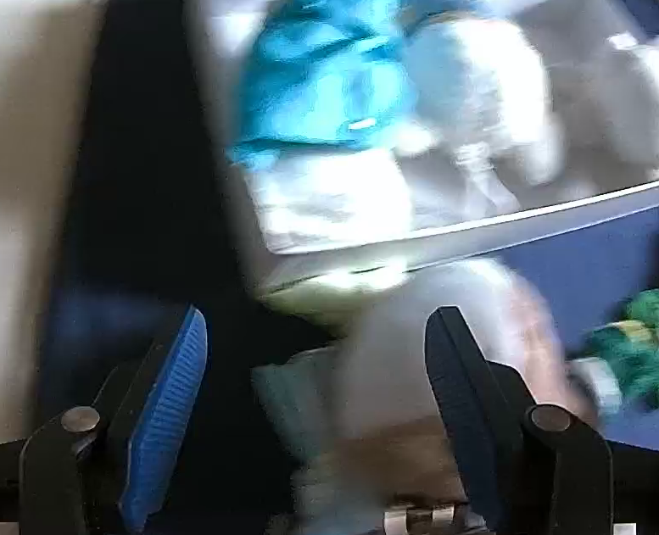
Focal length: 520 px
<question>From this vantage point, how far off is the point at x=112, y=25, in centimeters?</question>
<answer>The camera is 23.7 cm from the point at x=112, y=25.</answer>
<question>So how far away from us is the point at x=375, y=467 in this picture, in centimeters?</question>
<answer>That's 14.6 cm.</answer>
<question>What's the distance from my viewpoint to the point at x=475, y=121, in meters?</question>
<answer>Somewhere near 0.222 m.</answer>
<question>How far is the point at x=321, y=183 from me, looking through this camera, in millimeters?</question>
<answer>The depth is 182 mm.</answer>
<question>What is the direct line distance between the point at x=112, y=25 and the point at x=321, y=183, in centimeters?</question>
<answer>Somewhere around 15.8 cm.</answer>
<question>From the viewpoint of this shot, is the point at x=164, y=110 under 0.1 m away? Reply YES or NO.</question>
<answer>NO</answer>
